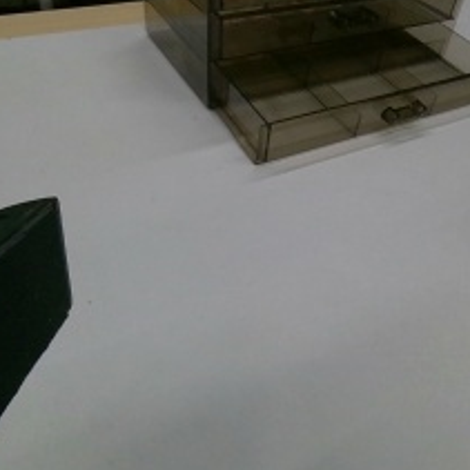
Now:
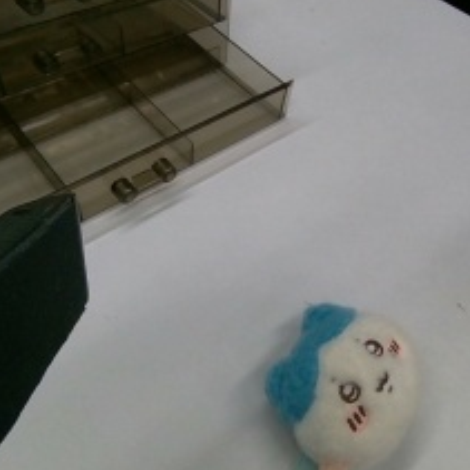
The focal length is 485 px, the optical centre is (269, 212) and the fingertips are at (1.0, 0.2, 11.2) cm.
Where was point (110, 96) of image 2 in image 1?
[363, 64]
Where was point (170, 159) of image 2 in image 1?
[423, 101]
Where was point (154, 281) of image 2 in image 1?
[415, 179]
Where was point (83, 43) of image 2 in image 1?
[367, 15]
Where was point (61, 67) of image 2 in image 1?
[352, 29]
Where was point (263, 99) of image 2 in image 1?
out of view
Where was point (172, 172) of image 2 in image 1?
[421, 113]
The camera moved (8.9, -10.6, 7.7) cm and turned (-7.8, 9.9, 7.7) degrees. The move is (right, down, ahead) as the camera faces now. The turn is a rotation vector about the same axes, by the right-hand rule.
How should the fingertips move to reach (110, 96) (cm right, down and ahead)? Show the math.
In image 1: (363, 64)
Lens distortion: small
Corrected for the turn = (363, 64) rotated by (7.8, -9.9, -7.7) degrees = (255, -15)
Disparity in x = 255 - 110 = 145 px
Pixels from centre = 255 - 269 = -14 px
Depth = (focal length * move right - pixels from centre * move ahead) / disparity = (485 * 8.9 - (-14) * 7.7) / 145 = (4316.5 - (-107.8)) / 145 = 4424.3 / 145 = 30.5 cm
Right of the camera = (x - centre x) * depth / focal length = (110 - 269) * 30.5 / 485 = -10.0 cm
Down from the camera = (y - centre y) * depth / focal length = (96 - 212) * 30.5 / 485 = -7.3 cm
From the fingertips = (right, down, depth) - fingertips = (-10.0, -7.3, 30.5) - (1.0, 0.2, 11.2) = (-11.0, -7.5, 19.3) cm
Is that point where the fingertips would close? no
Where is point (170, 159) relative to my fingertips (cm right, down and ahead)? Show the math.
In image 1: (423, 101)
Lens distortion: small
Corrected for the turn = (423, 101) rotated by (7.8, -9.9, -7.7) degrees = (319, 20)
Disparity in x = 319 - 170 = 149 px
Pixels from centre = 319 - 269 = 50 px
Depth = (focal length * move right - pixels from centre * move ahead) / disparity = (485 * 8.9 - 50 * 7.7) / 149 = (4316.5 - 385) / 149 = 3931.5 / 149 = 26.4 cm
Right of the camera = (x - centre x) * depth / focal length = (170 - 269) * 26.4 / 485 = -5.4 cm
Down from the camera = (y - centre y) * depth / focal length = (159 - 212) * 26.4 / 485 = -2.9 cm
From the fingertips = (right, down, depth) - fingertips = (-5.4, -2.9, 26.4) - (1.0, 0.2, 11.2) = (-6.4, -3.1, 15.2) cm
Is that point where the fingertips would close? no
